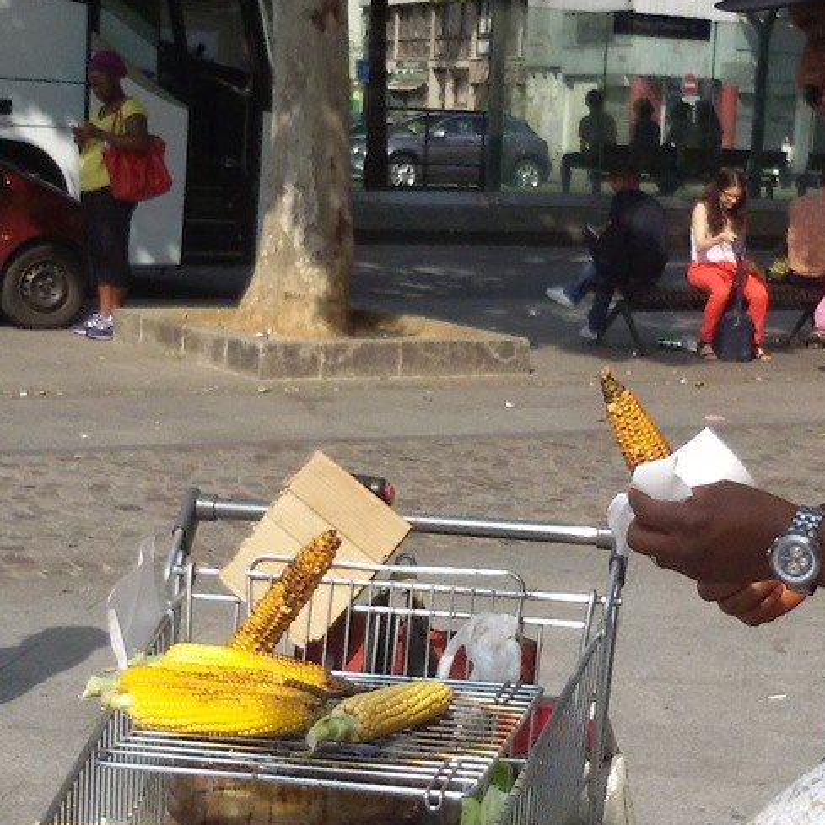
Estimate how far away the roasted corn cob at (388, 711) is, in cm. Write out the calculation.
Endpoints: (306, 734), (453, 695)
Actual size: about 20.6 cm
Size in the image = sqrt((453 - 306)^2 + (734 - 695)^2) = 152 px
Focal length: about 2160 px
Depth = focal length * actual size / size in the image = 2160 * 20.6 / 152 = 292.7 cm
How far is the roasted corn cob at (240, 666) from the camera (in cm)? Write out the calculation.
Endpoints: (154, 656), (352, 690)
Actual size: about 27.9 cm
Size in the image = sqrt((352 - 154)^2 + (690 - 656)^2) = 201 px
Depth = focal length * actual size / size in the image = 2160 * 27.9 / 201 = 299.8 cm
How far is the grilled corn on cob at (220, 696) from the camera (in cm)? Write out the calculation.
Endpoints: (84, 690), (317, 718)
Actual size: about 31.0 cm
Size in the image = sqrt((317 - 84)^2 + (718 - 690)^2) = 235 px
Depth = focal length * actual size / size in the image = 2160 * 31.0 / 235 = 284.9 cm
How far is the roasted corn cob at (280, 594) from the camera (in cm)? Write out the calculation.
Endpoints: (334, 531), (246, 652)
Actual size: about 21.9 cm
Size in the image = sqrt((334 - 246)^2 + (652 - 531)^2) = 150 px
Depth = focal length * actual size / size in the image = 2160 * 21.9 / 150 = 315.4 cm
